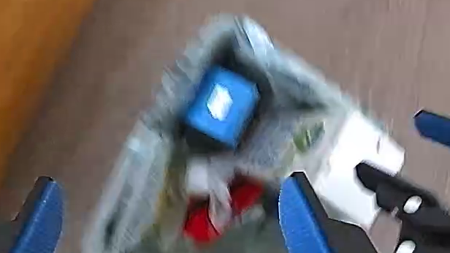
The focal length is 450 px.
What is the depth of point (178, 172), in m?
0.487
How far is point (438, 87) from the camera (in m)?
0.646
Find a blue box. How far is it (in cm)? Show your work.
Pixel: (220, 110)
Opposite edges: (207, 136), (239, 75)
Apparent span = √((239 − 207)² + (136 − 75)²) = 69 px
True span ≈ 6.9 cm
Distance from the camera = focal length × true span / apparent span = 450 × 6.9 / 69 = 45.0 cm
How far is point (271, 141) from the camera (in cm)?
46.0
